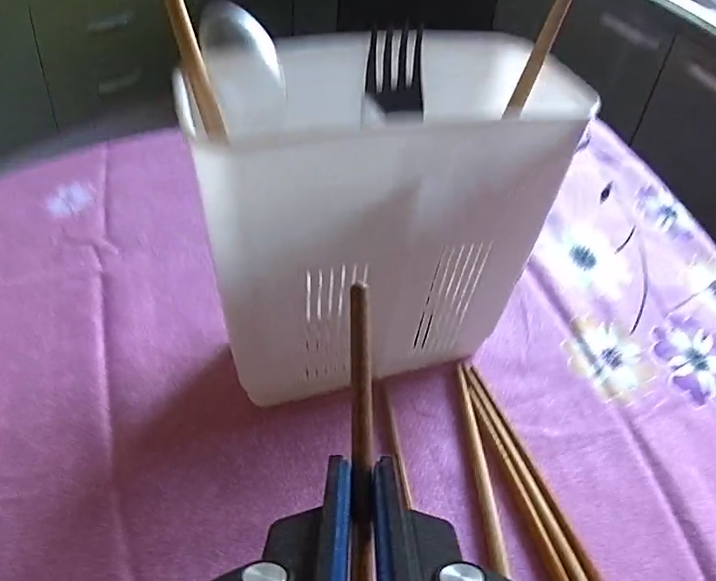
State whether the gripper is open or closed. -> The gripper is closed on a thin wooden stick.
Range to the point at <505, 178>? Use a full sentence. -> The point at <505, 178> lies at roughly 18.3 cm from the camera.
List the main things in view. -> Chopsticks, utensil holder, spoon, fork, tablecloth, cabinets, gripper
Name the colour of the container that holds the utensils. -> The container is white.
Roughly how far is the point at <477, 186> from the black fork @ <395, 69> in the actual scene? Use a full sentence. -> The distance of the point at <477, 186> from the black fork @ <395, 69> is about 6.2 cm.
